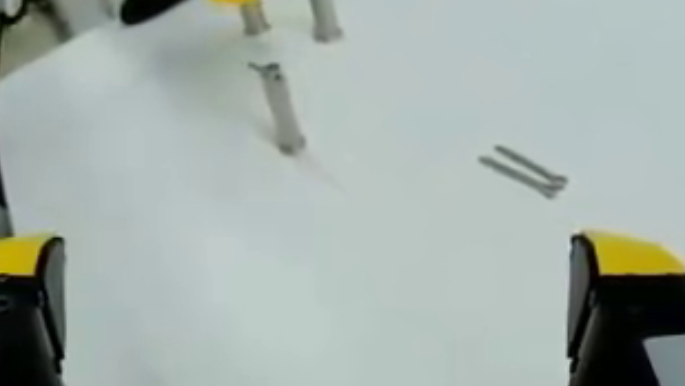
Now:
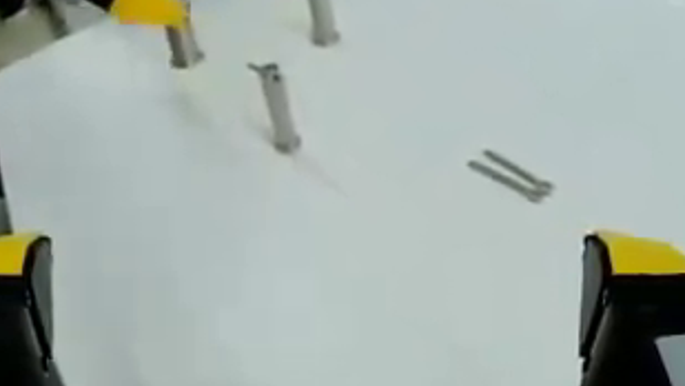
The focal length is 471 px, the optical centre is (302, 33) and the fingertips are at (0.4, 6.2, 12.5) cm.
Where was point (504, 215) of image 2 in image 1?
[513, 211]
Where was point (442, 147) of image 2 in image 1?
[448, 142]
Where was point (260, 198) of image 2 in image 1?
[264, 199]
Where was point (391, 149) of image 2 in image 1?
[397, 146]
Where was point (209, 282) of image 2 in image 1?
[215, 288]
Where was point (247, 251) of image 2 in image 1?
[252, 256]
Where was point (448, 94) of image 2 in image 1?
[454, 87]
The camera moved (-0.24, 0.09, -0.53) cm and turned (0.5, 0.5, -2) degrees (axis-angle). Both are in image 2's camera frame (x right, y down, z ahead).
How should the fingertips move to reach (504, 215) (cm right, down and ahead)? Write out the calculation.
In image 1: (513, 211)
Lens distortion: too large to triangulate
Depth by eye ≈ 22.8 cm
Right of the camera ≈ 11.0 cm
Down from the camera ≈ 10.0 cm
Offset = (right, down, depth) − fingertips = (11.0, 10.0, 22.8) − (0.4, 6.2, 12.5) = (10.6, 3.8, 10.3) cm
Between the fingers? no
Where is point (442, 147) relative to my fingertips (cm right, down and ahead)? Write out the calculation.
In image 1: (448, 142)
Lens distortion: small
With the camera's turn undone = (448, 142) rotated by (-0.5, -0.5, 2) degrees = (440, 151)
Parallax in y = 151 − 147 = 4 px, too small to triangulate
Depth by eye ≈ 28.8 cm
Right of the camera ≈ 9.0 cm
Down from the camera ≈ 7.3 cm
Offset = (right, down, depth) − fingertips = (9.0, 7.3, 28.8) − (0.4, 6.2, 12.5) = (8.6, 1.1, 16.3) cm
Between the fingers? no
